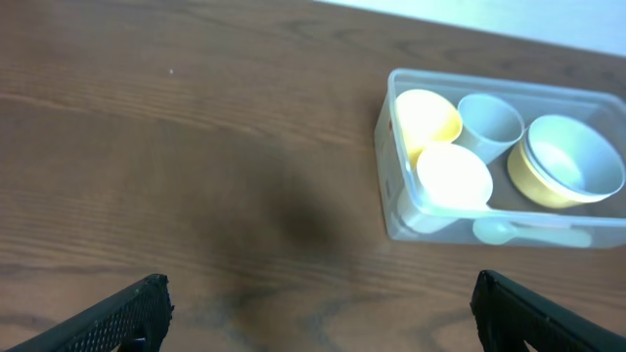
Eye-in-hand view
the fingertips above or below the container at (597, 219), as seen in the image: below
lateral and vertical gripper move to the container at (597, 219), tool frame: 29 centimetres to the right, 11 centimetres down
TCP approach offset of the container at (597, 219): 20 centimetres
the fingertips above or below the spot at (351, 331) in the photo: above
